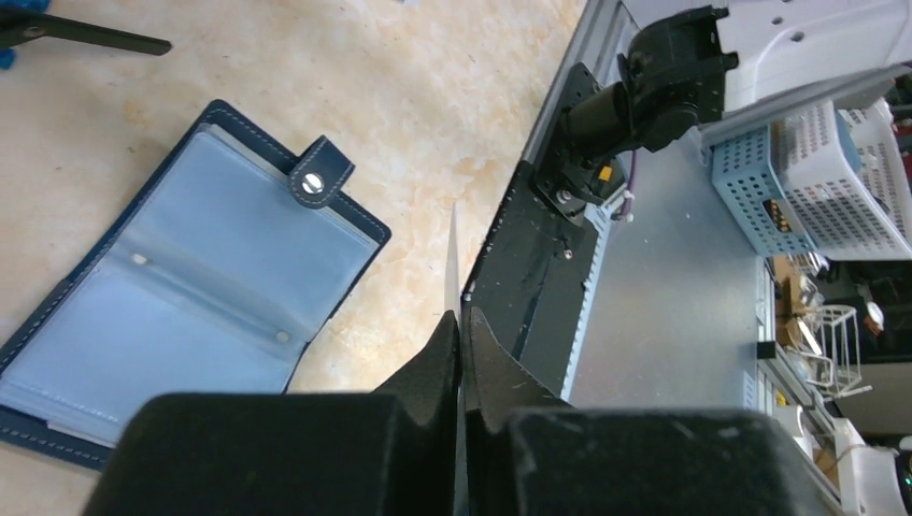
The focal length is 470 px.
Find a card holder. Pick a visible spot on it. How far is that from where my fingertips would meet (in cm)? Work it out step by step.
Where the fingertips would meet: at (463, 318), depth ~ 14.9 cm
Card holder: at (191, 309), depth ~ 20.6 cm
Forward = object depth - fingertip depth = 20.6 - 14.9 = 5.7 cm
Right of the fingertips ~ -12.1 cm
Down from the fingertips ~ 0.4 cm
Distance = sqrt(forward**2 + right**2 + down**2) = sqrt(5.7**2 + (-12.1)**2 + 0.4**2) = 13.4 cm
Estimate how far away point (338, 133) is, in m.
0.29
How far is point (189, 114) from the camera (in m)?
0.23
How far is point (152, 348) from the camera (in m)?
0.19
